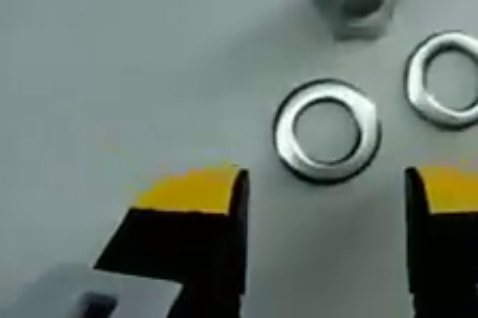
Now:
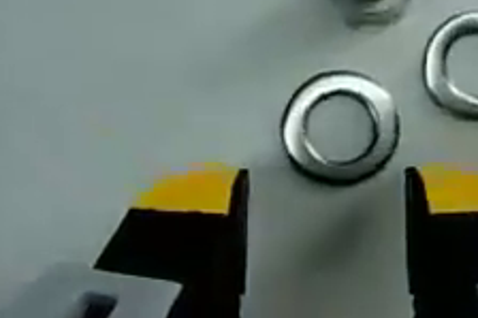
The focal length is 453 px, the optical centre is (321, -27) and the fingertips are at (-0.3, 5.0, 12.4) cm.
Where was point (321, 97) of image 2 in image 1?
[309, 103]
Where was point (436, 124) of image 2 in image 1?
[416, 133]
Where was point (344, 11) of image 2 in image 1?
[332, 25]
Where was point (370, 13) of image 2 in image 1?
[356, 28]
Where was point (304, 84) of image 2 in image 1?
[293, 91]
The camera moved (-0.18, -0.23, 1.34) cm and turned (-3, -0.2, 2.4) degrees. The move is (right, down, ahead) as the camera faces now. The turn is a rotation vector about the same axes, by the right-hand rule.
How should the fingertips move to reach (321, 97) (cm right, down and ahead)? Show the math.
In image 1: (309, 103)
Lens distortion: small
Corrected for the turn = (309, 103) rotated by (3, 0.2, -2.4) degrees = (316, 78)
Parallax in y = 78 − 97 = -19 px
Pixels from centre = 78 − (-27) = 105 px
Depth = (focal length × move down − pixels from centre × move ahead) ÷ parallax = (453 × (-0.23) − 105 × 1.34) ÷ (-19) = (-104.19 − 140.7) ÷ (-19) = -244.89 ÷ (-19) = 12.9 cm
Right of the camera = (x − centre x) × depth ÷ focal length = (321 − 321) × 12.9 ÷ 453 = 0.0 cm
Down from the camera = (y − centre y) × depth ÷ focal length = (97 − (-27)) × 12.9 ÷ 453 = 3.5 cm
Offset = (right, down, depth) − fingertips = (0.0, 3.5, 12.9) − (-0.3, 5.0, 12.4) = (0.3, -1.5, 0.5) cm
Would closing now pinch that exact spot? maybe
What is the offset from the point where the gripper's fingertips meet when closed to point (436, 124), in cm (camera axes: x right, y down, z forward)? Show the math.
In image 1: (416, 133)
Lens distortion: significant, but it mostly cancels in the depth
Corrected for the turn = (416, 133) rotated by (3, 0.2, -2.4) degrees = (422, 103)
Parallax in y = 103 − 124 = -21 px
Pixels from centre = 103 − (-27) = 130 px
Depth = (focal length × move down − pixels from centre × move ahead) ÷ parallax = (453 × (-0.23) − 130 × 1.34) ÷ (-21) = (-104.19 − 174.2) ÷ (-21) = -278.39 ÷ (-21) = 13.3 cm
Right of the camera ≈ 3.6 cm
Down from the camera ≈ 4.7 cm
Offset = (right, down, depth) − fingertips = (3.6, 4.7, 13.3) − (-0.3, 5.0, 12.4) = (3.9, -0.3, 0.9) cm
Would closing now pinch that exact spot? maybe
